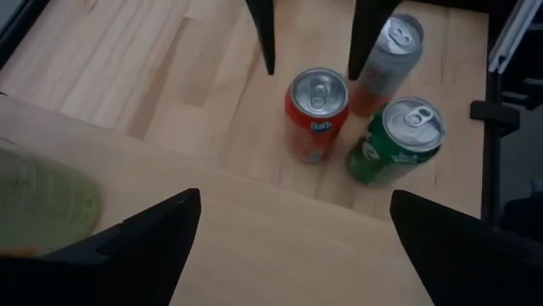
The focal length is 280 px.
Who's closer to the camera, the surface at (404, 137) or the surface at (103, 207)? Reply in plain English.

The surface at (103, 207).

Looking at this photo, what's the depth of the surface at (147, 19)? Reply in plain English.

Close to 446 millimeters.

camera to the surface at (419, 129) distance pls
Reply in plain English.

Roughly 234 millimeters from the viewpoint.

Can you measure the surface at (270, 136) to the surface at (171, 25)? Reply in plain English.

Straight line: 251 millimeters.

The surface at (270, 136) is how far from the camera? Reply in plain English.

370 millimeters, roughly.

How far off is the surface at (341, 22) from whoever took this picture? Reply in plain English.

Depth: 428 millimeters.

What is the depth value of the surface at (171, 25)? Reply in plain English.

Close to 439 millimeters.

